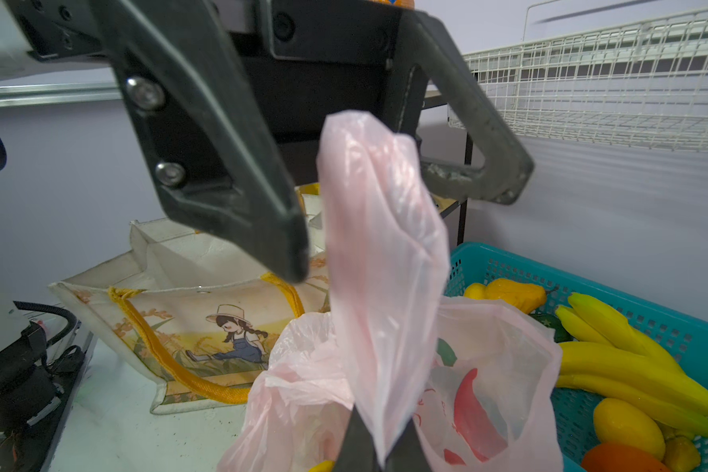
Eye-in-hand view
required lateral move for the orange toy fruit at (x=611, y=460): right
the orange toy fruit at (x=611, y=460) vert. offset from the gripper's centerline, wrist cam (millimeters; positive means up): -198
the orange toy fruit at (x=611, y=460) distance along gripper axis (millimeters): 67
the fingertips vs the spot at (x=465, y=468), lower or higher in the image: higher
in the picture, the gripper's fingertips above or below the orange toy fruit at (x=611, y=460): above
